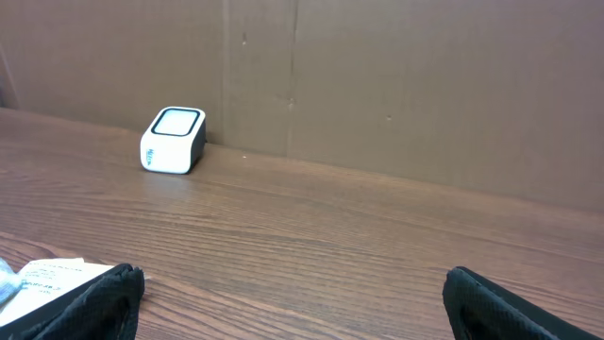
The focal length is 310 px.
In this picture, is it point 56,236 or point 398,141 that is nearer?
point 56,236

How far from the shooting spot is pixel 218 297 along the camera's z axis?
0.31 m

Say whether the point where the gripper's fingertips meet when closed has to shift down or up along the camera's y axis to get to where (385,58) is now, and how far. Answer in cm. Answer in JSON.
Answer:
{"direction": "up", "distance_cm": 23.3}

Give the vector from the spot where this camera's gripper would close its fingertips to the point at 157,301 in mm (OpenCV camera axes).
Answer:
(-141, 97, 208)

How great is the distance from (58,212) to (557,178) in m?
0.82

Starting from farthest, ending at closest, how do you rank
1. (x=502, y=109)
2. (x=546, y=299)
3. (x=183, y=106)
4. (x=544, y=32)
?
1. (x=183, y=106)
2. (x=502, y=109)
3. (x=544, y=32)
4. (x=546, y=299)

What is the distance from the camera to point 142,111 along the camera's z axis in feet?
2.35

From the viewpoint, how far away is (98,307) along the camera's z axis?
0.236ft

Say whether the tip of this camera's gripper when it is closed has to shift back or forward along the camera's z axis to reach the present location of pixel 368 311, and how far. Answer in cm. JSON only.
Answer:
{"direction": "forward", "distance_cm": 22.2}

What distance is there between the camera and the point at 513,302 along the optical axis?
2.76 inches

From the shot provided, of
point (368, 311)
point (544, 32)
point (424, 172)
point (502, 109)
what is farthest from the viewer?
point (424, 172)

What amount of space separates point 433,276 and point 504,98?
0.35 m

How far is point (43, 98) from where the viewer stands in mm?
775

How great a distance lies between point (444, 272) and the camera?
14.99 inches

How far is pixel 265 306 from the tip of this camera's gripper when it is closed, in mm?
242

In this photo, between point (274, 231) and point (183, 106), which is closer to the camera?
point (274, 231)

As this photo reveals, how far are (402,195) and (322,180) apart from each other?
149 mm

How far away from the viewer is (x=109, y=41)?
0.67 metres

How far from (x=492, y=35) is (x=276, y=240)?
0.47 m

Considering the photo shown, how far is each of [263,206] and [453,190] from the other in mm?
377

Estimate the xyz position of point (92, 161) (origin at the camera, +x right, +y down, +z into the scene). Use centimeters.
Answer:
(-38.7, -1.4, 57.0)

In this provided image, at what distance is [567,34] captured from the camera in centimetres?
47.3

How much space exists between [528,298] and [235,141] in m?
0.57

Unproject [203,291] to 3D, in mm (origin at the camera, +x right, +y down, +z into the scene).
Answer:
(-101, 129, 320)

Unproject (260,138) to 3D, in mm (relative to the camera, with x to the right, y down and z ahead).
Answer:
(-83, -66, 667)

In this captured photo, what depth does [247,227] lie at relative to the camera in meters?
0.43
